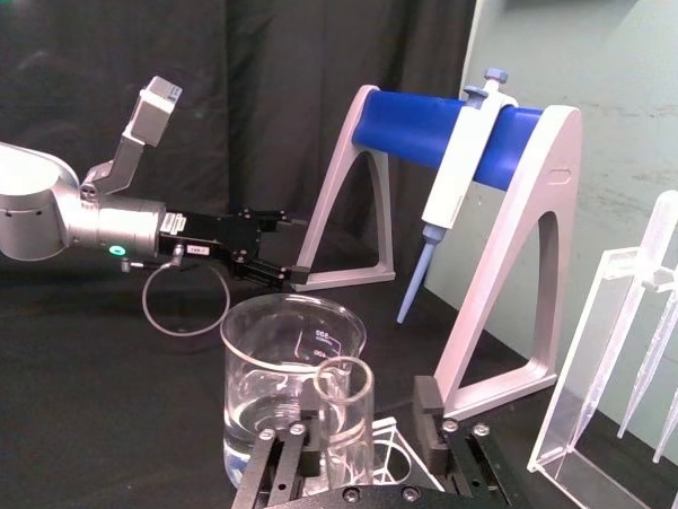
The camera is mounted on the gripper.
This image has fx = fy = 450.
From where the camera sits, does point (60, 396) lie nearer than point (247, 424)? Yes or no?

No.

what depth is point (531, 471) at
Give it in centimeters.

35.8 centimetres.

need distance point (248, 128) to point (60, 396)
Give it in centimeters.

62.0 centimetres.

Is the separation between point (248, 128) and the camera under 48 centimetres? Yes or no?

No.

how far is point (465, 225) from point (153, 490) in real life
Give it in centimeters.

83.3 centimetres.

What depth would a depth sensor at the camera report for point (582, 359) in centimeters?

32.0 centimetres.

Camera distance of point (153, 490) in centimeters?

30.7 centimetres.

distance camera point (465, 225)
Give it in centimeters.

99.4 centimetres.

